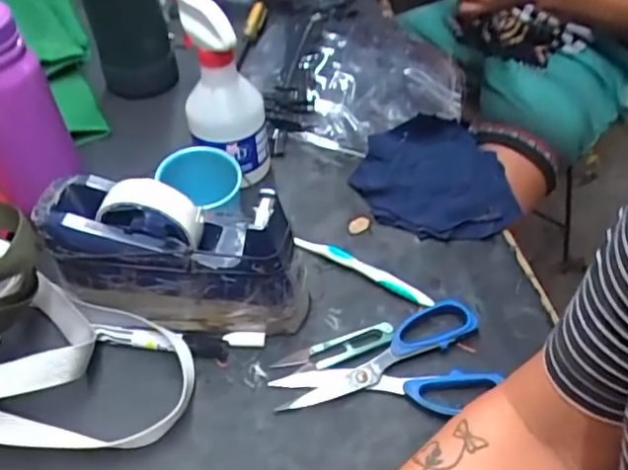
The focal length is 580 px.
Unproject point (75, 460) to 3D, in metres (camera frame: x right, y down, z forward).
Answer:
(-0.169, 0.160, 0.410)

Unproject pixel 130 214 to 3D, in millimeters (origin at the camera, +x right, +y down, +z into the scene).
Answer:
(-139, -15, 438)

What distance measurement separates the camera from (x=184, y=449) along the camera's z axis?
42.5 centimetres

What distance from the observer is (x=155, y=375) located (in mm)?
471

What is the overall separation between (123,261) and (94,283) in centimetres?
4.1

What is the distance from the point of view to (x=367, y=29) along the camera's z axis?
2.674ft

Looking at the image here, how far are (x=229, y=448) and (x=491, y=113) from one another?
82.4 cm

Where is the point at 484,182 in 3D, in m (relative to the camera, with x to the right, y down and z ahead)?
(0.176, -0.055, 0.597)

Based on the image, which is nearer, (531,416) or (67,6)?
(531,416)

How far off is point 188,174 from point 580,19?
76.1 centimetres

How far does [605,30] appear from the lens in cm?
99.4

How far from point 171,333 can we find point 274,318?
0.085 m

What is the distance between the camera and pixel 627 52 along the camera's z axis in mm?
1021

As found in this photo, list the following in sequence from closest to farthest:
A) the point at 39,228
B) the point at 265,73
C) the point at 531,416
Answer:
the point at 531,416 < the point at 39,228 < the point at 265,73

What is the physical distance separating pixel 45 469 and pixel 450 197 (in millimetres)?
427

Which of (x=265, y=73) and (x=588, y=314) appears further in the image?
(x=265, y=73)

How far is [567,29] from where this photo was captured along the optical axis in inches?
38.04

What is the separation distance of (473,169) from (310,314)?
24.3cm

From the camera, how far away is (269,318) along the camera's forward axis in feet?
1.552

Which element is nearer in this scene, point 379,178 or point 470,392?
point 470,392

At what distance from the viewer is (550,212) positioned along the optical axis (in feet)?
4.722

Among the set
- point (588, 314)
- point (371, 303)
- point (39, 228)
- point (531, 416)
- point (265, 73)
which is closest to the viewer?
point (588, 314)

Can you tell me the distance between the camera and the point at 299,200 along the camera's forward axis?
59.8 cm
